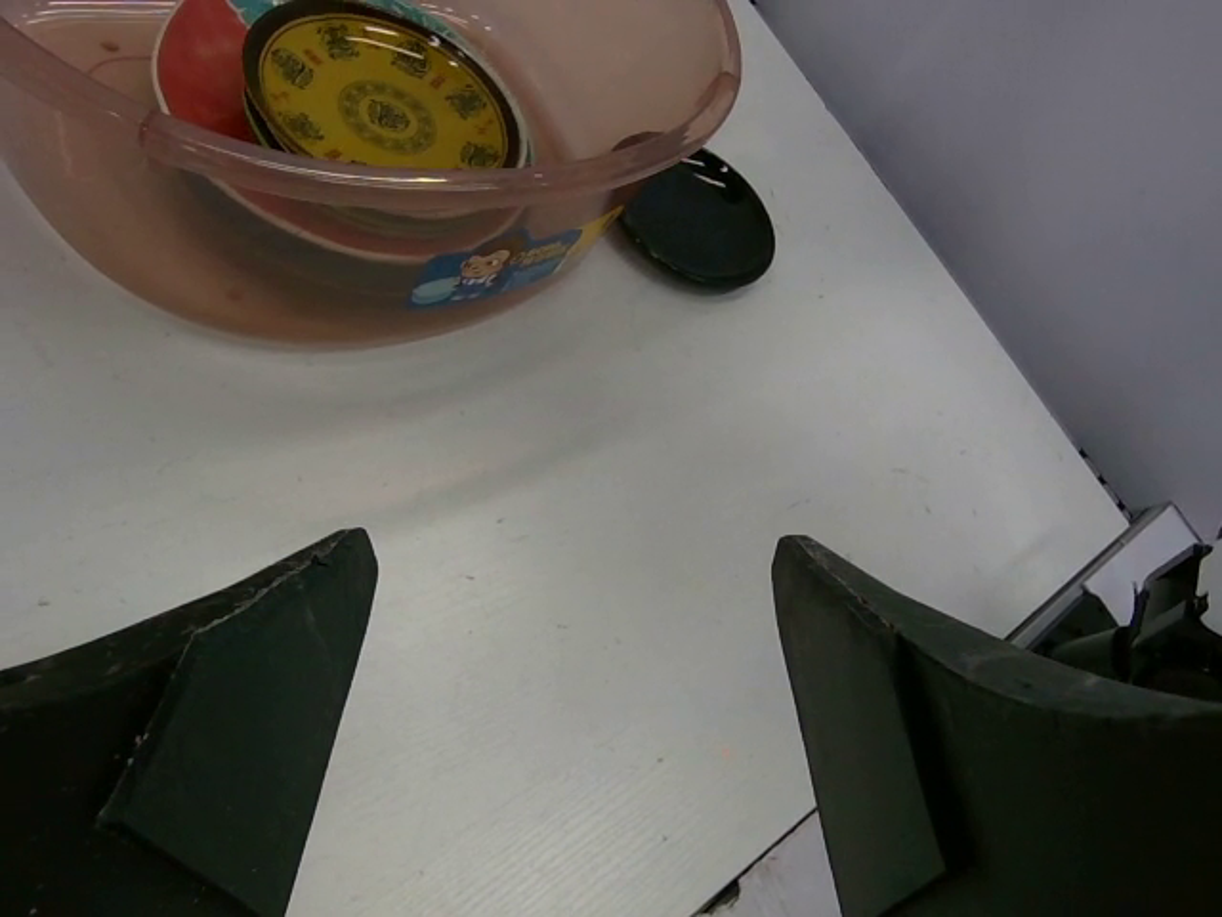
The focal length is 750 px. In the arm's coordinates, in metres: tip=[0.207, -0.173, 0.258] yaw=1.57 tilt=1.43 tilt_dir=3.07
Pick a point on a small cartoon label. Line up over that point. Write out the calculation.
Small cartoon label: pixel (495, 272)
Going straight down, the gripper lands at: (361, 746)
Error right in the image ≈ 0.021 m
Error up in the image ≈ 0.230 m
Image right, in the arm's axes = (cos(yaw), sin(yaw)) = (cos(1.57), sin(1.57)) = (0.001, 1.000)
Image up, in the arm's axes = (-sin(yaw), cos(yaw)) = (-1.000, 0.001)
Move = error right · image right + error up · image up = 0.021 · (0.001, 1.000) + 0.230 · (-1.000, 0.001) = (-0.230, 0.021) m
Goal = tip + move = (0.207, -0.173) + (-0.230, 0.021) = (-0.023, -0.152) m
Length of the move = √((-0.230)² + 0.021²) = 0.231 m
Already lined up (within 0.02 m)? 0.231 ≥ 0.02, so no
